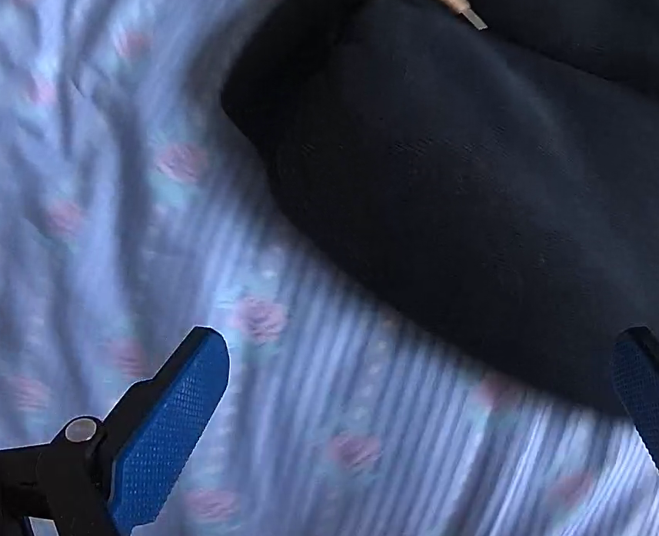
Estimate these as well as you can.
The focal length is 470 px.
distance camera the surface at (254, 255)
Reply in plain English. -> Somewhere near 18.6cm.
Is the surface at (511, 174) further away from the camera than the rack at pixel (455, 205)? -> I don't see the rack anywhere in the frame.
What's the z-distance of the surface at (101, 96) from the camera? Reply in plain English. -> Close to 19.1cm.
What is the distance between the camera and the blue striped bed sheet at pixel (41, 138)? Reply in plain English. -> 19.3cm or so.
